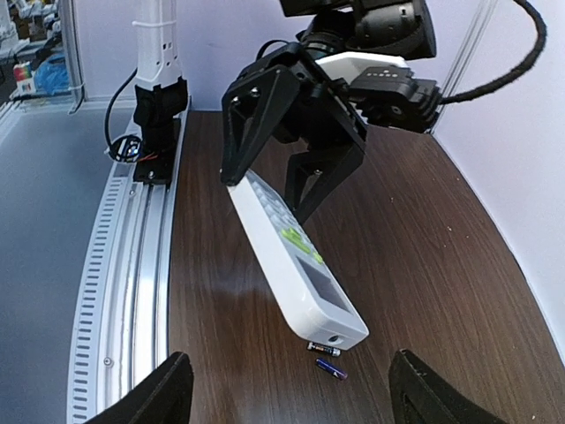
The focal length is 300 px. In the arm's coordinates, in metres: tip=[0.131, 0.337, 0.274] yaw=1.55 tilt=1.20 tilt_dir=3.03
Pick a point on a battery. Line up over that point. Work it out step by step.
Battery: at (322, 364)
Going straight down, the gripper lands at: (244, 420)
Offset right in the picture ≈ 0.093 m
Offset up in the picture ≈ 0.072 m
Picture right, in the arm's axes = (cos(yaw), sin(yaw)) = (cos(1.55), sin(1.55)) = (0.021, 1.000)
Picture up, in the arm's axes = (-sin(yaw), cos(yaw)) = (-1.000, 0.021)
Move = offset right × picture right + offset up × picture up = 0.093 × (0.021, 1.000) + 0.072 × (-1.000, 0.021) = (-0.070, 0.095) m
Target = tip + move = (0.131, 0.337) + (-0.070, 0.095) = (0.061, 0.432) m
Length of the move = √((-0.070)² + 0.095²) = 0.118 m
Lined up before moving (within 0.02 m)? 0.118 ≥ 0.02, so no
